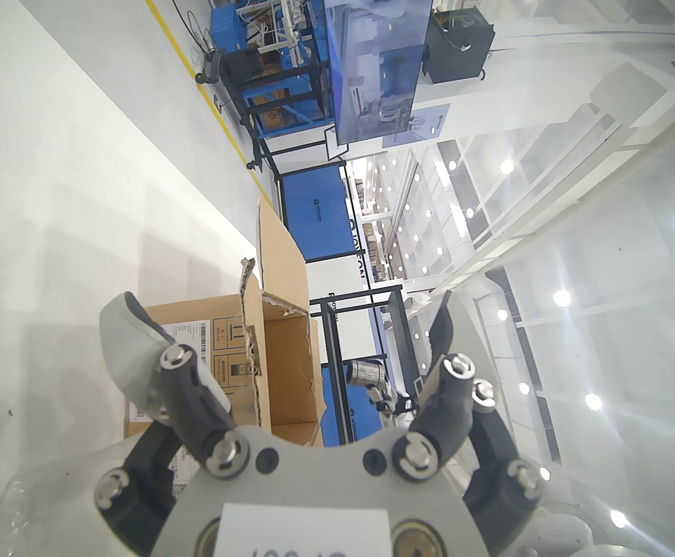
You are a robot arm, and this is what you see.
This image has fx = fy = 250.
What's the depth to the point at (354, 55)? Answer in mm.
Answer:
2012
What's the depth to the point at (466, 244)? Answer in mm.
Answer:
5541
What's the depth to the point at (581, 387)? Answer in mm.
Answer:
4142
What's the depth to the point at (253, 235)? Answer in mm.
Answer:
2679
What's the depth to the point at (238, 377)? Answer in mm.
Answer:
261
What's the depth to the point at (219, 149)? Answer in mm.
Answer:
2119
